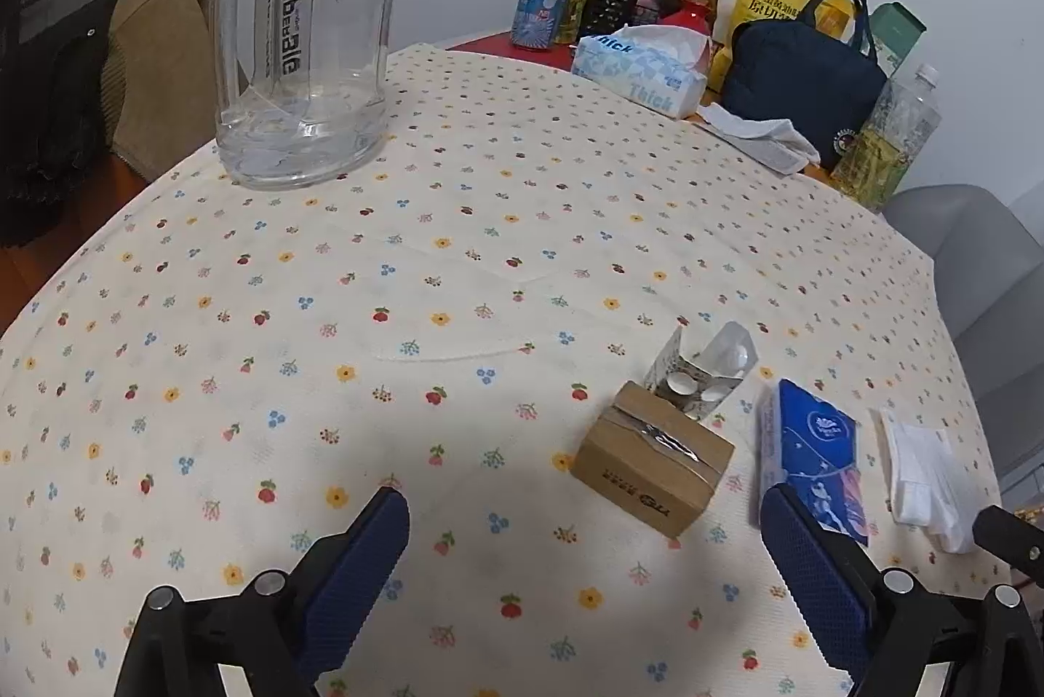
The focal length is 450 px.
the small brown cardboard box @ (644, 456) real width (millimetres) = 44
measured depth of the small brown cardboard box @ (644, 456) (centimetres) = 13.7
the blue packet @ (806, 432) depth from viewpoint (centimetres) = 17.3
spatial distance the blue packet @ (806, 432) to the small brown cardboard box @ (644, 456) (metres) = 0.084
